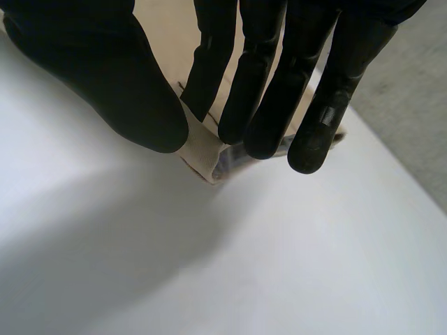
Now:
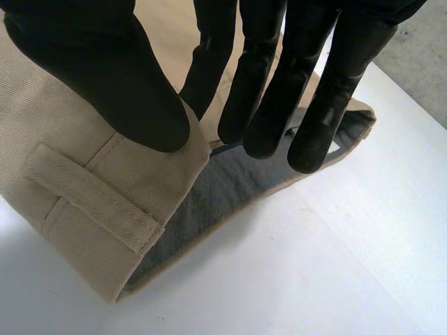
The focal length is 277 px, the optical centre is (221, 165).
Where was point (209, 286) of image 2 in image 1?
out of view
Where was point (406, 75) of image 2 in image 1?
[376, 129]
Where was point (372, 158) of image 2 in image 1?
[327, 221]
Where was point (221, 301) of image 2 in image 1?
out of view
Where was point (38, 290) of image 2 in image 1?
out of view
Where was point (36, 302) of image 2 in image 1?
out of view
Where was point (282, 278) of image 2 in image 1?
out of view
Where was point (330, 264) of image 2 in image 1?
out of view
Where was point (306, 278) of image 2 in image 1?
out of view
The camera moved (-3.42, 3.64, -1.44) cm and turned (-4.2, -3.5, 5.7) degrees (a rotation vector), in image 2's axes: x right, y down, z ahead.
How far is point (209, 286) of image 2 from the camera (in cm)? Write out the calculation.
Same point in image 1: out of view, so can't triangulate
Depth by eye ≈ 14.9 cm
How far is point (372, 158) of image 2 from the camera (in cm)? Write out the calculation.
Same point in image 1: (327, 221)
Lens distortion: small
With the camera's turn undone = (327, 221) rotated by (4.2, 3.5, -5.7) degrees = (350, 190)
Shift in y = 190 - 158 = 32 px
Pixels from centre = 190 - 165 = 25 px
Depth = (focal length × move down - pixels from centre × move ahead) / shift = (277 × 3.64 - 25 × (-1.44)) / 32 = (1008.28 - (-36)) / 32 = 1044.28 / 32 = 32.6 cm
